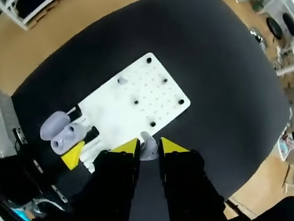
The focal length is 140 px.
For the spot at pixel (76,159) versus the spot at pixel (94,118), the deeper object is the spot at pixel (94,118).
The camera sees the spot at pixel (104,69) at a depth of 30.7 cm.
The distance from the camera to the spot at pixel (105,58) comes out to 30.8 cm.
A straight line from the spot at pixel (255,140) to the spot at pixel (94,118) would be 46.0 cm long.
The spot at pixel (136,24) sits 31.1 cm from the camera.
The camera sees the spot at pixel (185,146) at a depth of 30.8 cm.
